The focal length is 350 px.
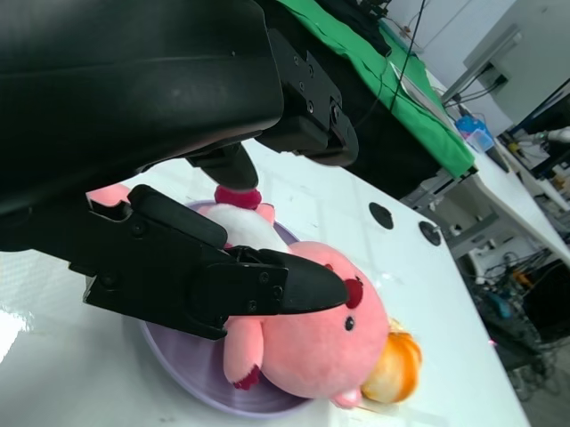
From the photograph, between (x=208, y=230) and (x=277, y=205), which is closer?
(x=208, y=230)

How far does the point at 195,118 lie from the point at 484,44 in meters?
1.682

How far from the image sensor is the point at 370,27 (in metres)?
1.101

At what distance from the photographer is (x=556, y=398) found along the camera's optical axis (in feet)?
7.154

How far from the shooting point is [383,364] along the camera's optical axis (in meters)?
0.331

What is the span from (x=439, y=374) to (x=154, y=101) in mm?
490

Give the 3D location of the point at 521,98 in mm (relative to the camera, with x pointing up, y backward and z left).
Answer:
(387, -1172, -777)

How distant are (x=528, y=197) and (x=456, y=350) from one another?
1201 millimetres

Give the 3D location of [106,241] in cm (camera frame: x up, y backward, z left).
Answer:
(-0.7, -8.3, 4.3)

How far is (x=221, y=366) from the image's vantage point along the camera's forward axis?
0.272m

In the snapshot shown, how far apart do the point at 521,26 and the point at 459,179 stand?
2.323 feet

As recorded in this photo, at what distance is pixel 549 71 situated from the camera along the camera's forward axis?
1.088m

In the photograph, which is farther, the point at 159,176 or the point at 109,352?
the point at 159,176

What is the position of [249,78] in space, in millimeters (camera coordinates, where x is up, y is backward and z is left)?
(31, -81, 9)

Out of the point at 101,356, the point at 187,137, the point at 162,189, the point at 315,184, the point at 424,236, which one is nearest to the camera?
the point at 187,137

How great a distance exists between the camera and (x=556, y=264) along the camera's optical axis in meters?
2.288

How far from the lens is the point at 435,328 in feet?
1.650

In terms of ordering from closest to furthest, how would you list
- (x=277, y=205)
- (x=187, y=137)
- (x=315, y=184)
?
(x=187, y=137)
(x=277, y=205)
(x=315, y=184)

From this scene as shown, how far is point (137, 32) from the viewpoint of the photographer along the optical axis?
6.2 centimetres

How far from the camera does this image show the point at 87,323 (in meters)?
0.237

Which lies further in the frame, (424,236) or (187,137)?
(424,236)

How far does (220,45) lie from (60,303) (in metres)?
0.232

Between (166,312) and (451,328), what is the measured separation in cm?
53.6
